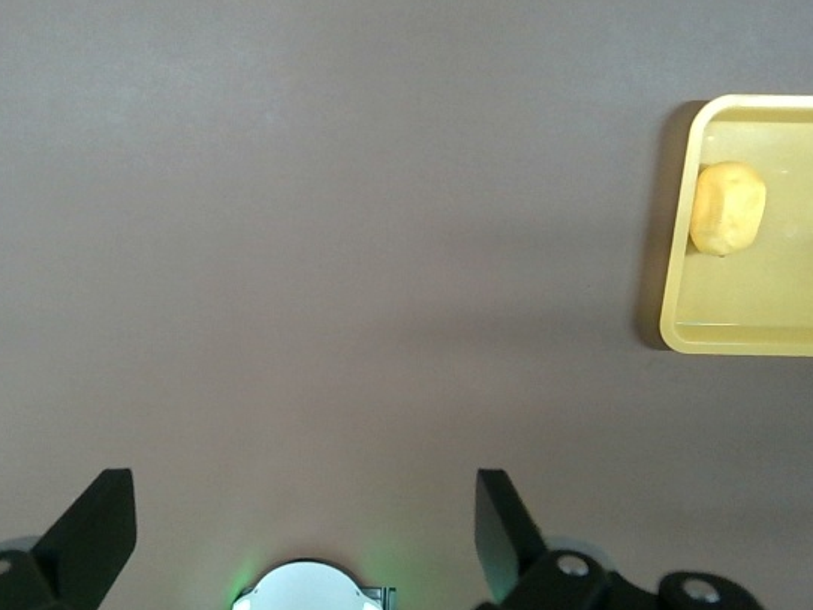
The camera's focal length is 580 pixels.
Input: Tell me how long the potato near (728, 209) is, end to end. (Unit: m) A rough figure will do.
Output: 0.09 m
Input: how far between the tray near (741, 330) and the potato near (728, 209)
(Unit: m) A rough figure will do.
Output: 0.15 m
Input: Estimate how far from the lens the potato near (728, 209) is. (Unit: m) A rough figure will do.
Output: 0.54 m
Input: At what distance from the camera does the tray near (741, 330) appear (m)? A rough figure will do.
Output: 0.60 m
